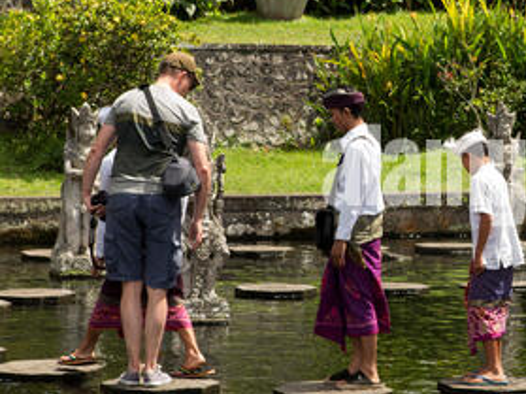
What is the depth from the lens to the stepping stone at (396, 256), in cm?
1793.8
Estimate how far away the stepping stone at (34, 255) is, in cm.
1725.0
